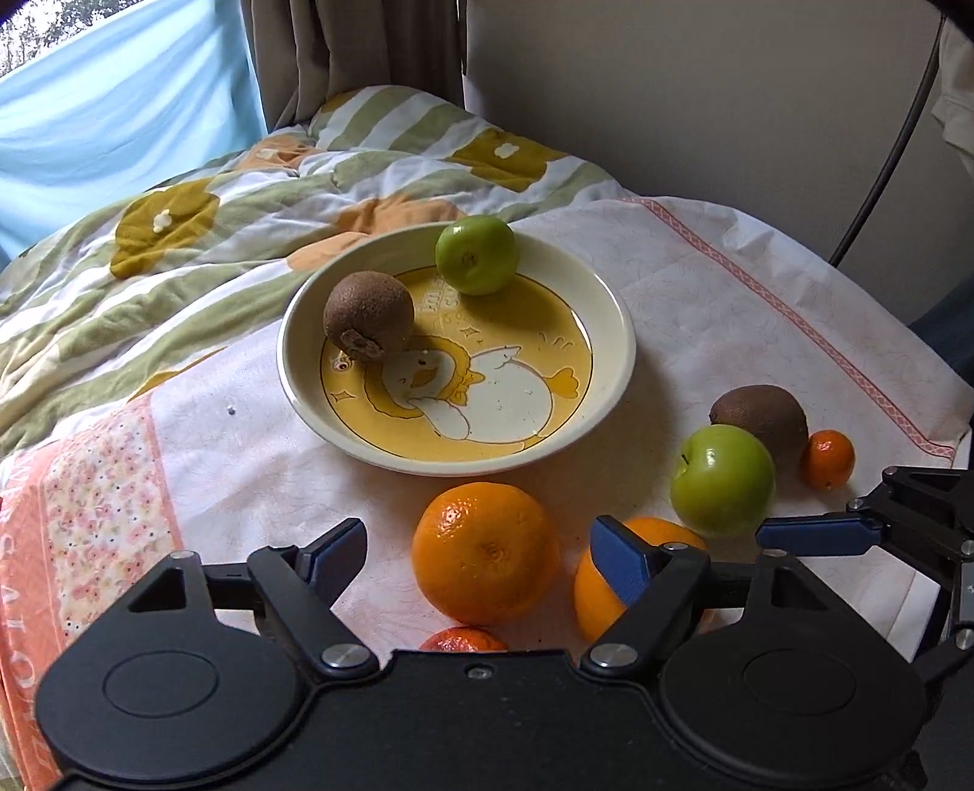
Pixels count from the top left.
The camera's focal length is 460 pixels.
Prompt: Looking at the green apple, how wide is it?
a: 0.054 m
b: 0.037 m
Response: a

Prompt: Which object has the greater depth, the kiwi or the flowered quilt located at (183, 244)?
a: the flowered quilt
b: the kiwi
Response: a

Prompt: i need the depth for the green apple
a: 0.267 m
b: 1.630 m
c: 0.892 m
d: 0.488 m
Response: a

